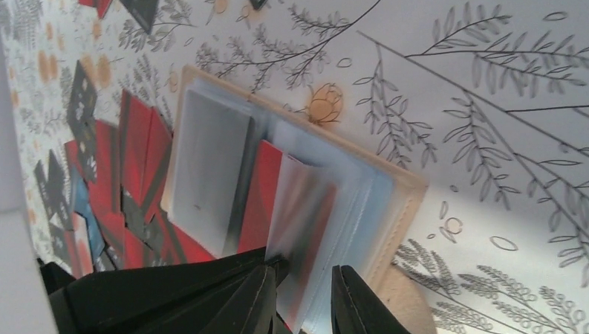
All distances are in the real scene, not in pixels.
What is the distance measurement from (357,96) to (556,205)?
0.079m

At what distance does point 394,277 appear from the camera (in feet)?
0.442

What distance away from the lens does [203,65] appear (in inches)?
7.83

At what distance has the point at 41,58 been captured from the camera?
1.340 feet

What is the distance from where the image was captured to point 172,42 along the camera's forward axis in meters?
0.217

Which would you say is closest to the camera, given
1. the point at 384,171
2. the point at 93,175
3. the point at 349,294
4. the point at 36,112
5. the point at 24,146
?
the point at 349,294

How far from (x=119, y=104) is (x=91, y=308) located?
22.6cm

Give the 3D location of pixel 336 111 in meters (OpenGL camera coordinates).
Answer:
(0.019, 0.025, -0.142)

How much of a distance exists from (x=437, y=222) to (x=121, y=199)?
28.4 centimetres

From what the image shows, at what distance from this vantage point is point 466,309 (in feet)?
0.385

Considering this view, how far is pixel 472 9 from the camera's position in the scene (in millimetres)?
103

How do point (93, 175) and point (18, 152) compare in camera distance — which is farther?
point (18, 152)

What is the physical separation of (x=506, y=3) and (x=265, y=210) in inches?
5.04

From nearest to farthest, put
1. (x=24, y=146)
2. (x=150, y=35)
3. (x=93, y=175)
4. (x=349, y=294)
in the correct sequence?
(x=349, y=294), (x=150, y=35), (x=93, y=175), (x=24, y=146)

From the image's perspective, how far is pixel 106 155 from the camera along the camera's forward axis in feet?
1.019

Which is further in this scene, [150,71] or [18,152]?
[18,152]

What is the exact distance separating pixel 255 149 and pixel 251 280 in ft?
0.306

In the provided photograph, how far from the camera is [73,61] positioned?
0.339 meters

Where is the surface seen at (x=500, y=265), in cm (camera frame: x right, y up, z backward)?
(7.2, -3.4, -10.8)

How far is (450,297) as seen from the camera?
0.121 metres

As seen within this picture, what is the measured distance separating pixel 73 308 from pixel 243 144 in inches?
3.85

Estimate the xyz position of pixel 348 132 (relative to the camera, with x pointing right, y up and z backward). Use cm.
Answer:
(2.4, 1.5, -14.0)

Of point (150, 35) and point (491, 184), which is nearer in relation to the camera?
point (491, 184)
